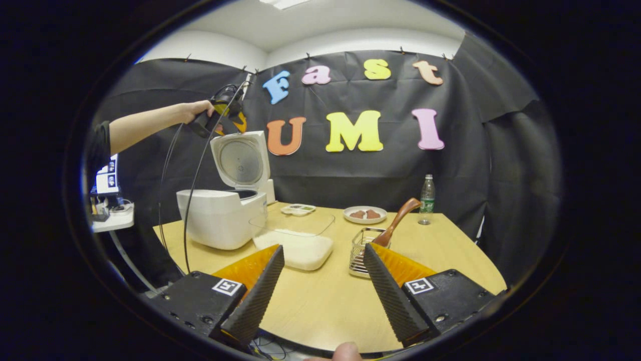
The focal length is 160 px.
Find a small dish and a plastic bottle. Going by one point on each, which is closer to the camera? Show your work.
Small dish: at (297, 209), depth ≈ 85.0 cm
Plastic bottle: at (426, 197), depth ≈ 56.0 cm
Depths: 56.0 < 85.0
Closer: plastic bottle
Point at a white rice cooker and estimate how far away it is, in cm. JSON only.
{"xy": [220, 218], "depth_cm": 33.2}
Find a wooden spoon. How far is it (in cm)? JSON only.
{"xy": [398, 219], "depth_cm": 32.4}
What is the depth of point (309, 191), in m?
1.05
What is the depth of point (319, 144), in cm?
103.0
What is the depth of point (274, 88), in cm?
110.9
